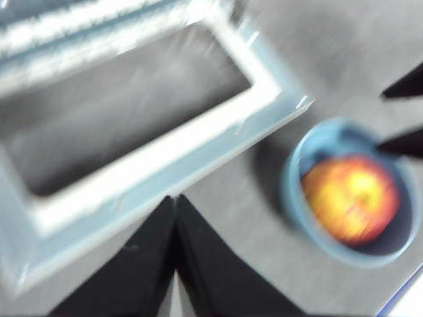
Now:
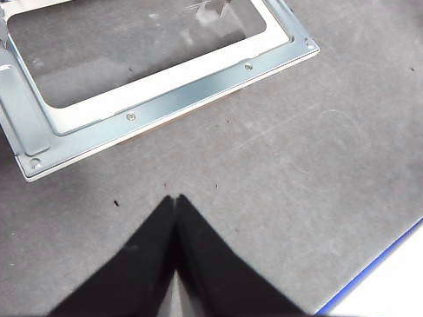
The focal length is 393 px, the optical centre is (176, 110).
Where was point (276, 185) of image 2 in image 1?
[273, 251]
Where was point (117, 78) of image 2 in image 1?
[102, 151]
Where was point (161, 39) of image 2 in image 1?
[146, 100]
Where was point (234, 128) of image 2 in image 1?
[227, 192]
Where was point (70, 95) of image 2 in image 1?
[53, 177]
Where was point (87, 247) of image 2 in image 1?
out of view
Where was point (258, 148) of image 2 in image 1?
[252, 212]
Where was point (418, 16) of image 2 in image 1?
[409, 42]
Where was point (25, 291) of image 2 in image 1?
out of view
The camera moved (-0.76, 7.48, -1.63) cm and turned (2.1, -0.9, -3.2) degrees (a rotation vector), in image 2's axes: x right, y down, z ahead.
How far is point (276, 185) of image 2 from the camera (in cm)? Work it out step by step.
Same point in image 1: (273, 251)
Lens distortion: small
With the camera's turn undone = (273, 251) rotated by (-2.1, 0.9, 3.2) degrees = (272, 274)
Disparity in y = 274 − 185 = 89 px
Pixels from centre = 274 − 110 = 164 px
Depth = (focal length × move down − pixels from centre × move ahead) / disparity = (393 × 7.48 − 164 × (-1.63)) / 89 = (2939.64 − (-267.32)) / 89 = 3206.96 / 89 = 36.0 cm
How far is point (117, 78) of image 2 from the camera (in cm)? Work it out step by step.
Same point in image 1: (102, 151)
Lens distortion: small
With the camera's turn undone = (102, 151) rotated by (-2.1, 0.9, 3.2) degrees = (105, 161)
Disparity in y = 161 − 78 = 83 px
Pixels from centre = 161 − 110 = 51 px
Depth = (focal length × move down − pixels from centre × move ahead) / disparity = (393 × 7.48 − 51 × (-1.63)) / 83 = (2939.64 − (-83.13)) / 83 = 3022.77 / 83 = 36.4 cm
